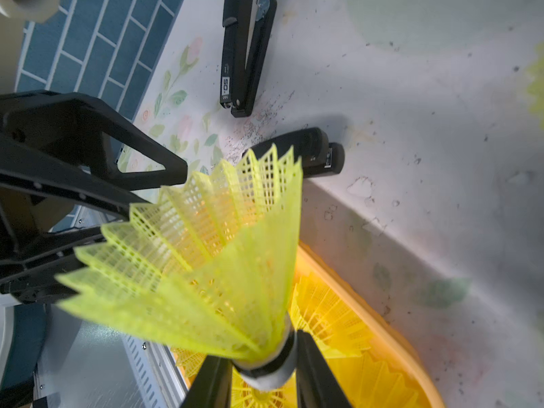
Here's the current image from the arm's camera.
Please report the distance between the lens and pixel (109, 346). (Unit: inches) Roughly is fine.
About 16 in.
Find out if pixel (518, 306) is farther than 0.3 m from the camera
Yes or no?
No.
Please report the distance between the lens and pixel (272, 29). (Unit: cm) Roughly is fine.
About 31 cm.
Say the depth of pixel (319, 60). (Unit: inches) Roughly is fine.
About 10 in.
